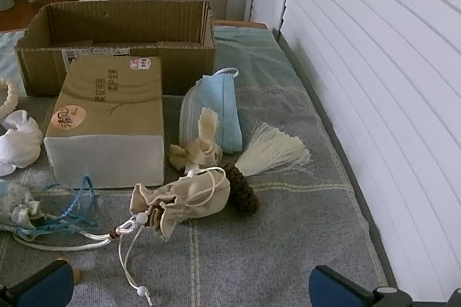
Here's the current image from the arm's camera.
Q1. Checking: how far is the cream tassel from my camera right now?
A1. 0.333 m

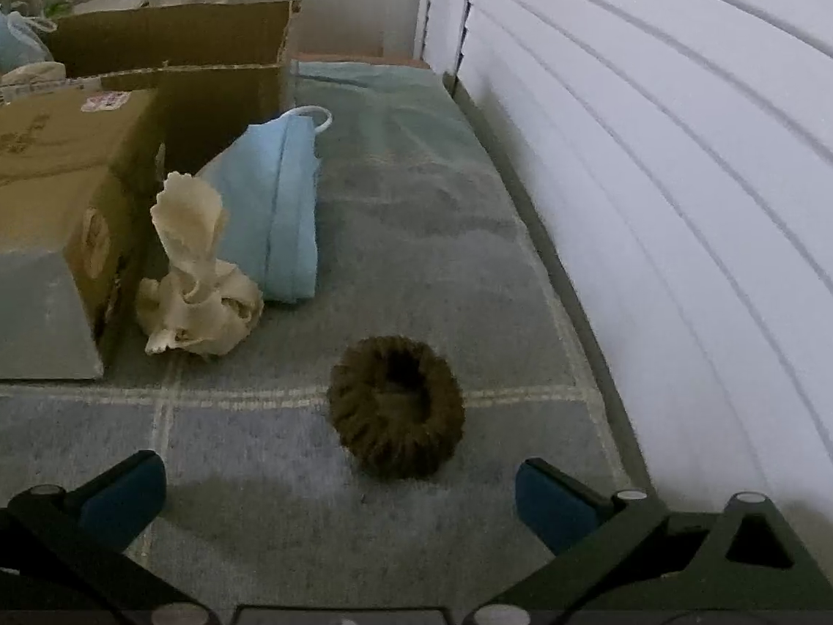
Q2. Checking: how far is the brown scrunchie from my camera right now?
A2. 0.157 m

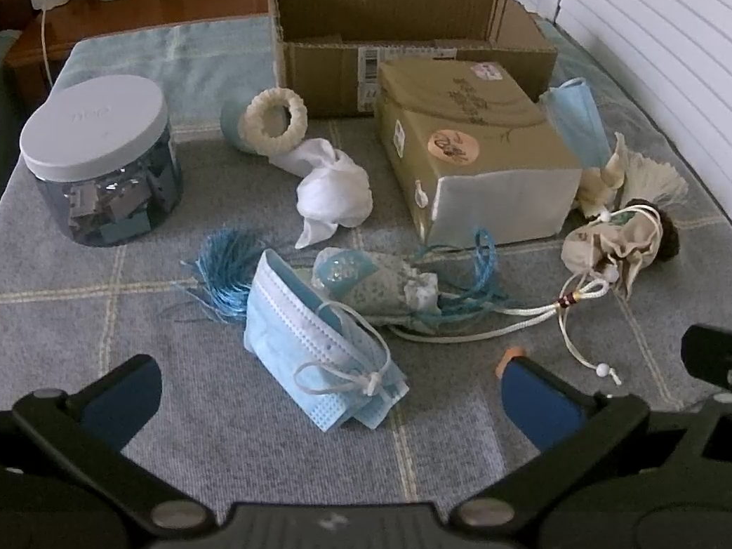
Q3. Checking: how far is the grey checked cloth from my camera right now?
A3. 0.269 m

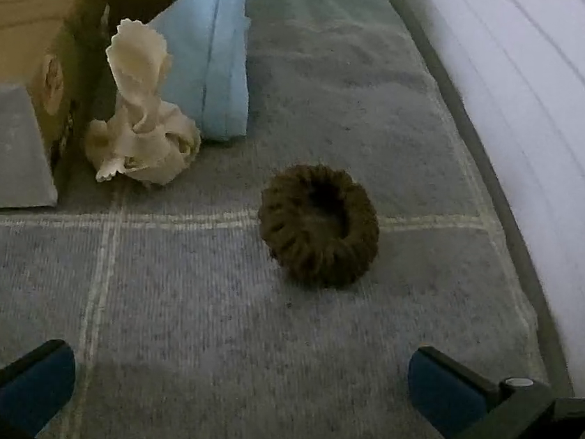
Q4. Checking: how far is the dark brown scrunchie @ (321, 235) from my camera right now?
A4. 0.164 m

